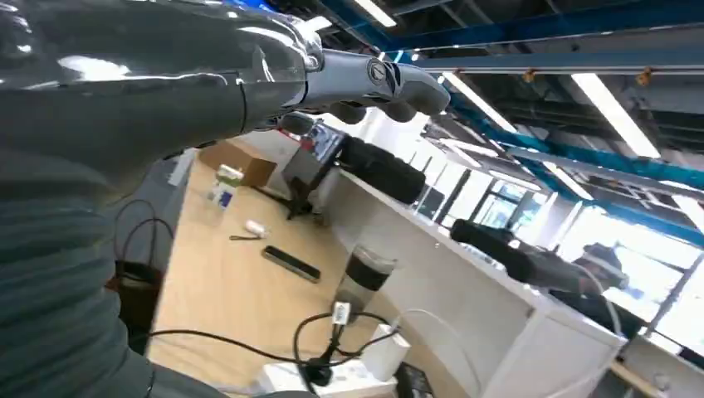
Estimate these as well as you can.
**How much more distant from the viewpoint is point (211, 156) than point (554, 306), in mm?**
1009

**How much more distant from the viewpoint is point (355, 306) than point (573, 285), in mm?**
144

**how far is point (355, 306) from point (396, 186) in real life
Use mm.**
436

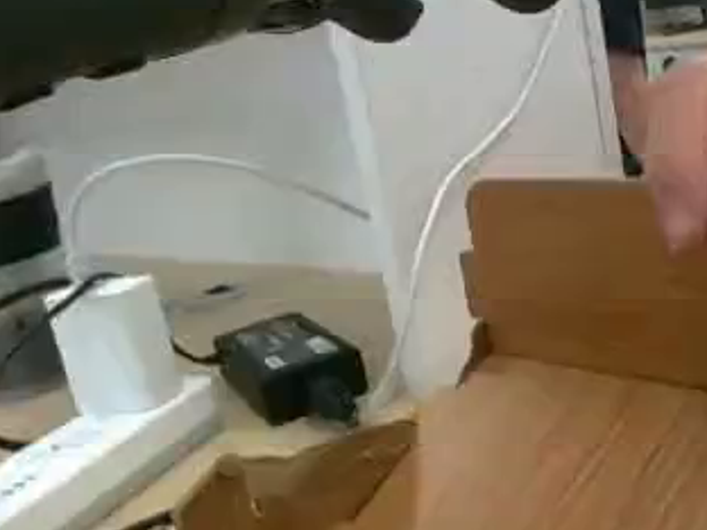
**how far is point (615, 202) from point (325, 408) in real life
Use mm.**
287

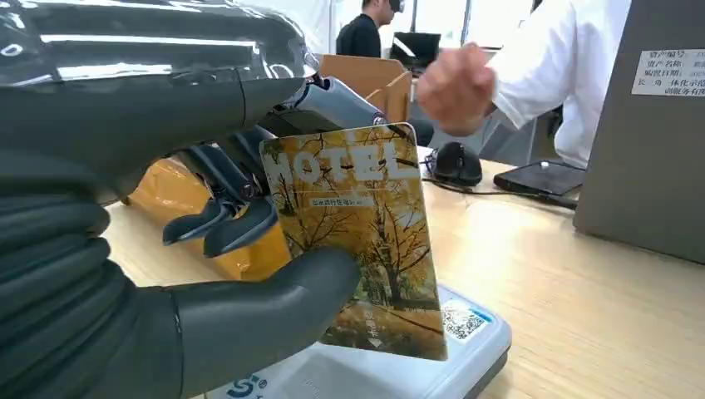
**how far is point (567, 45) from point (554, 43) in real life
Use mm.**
18

